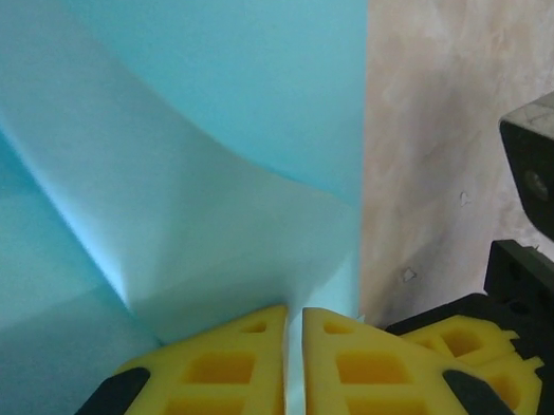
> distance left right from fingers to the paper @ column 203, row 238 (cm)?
Left by 1.7 cm
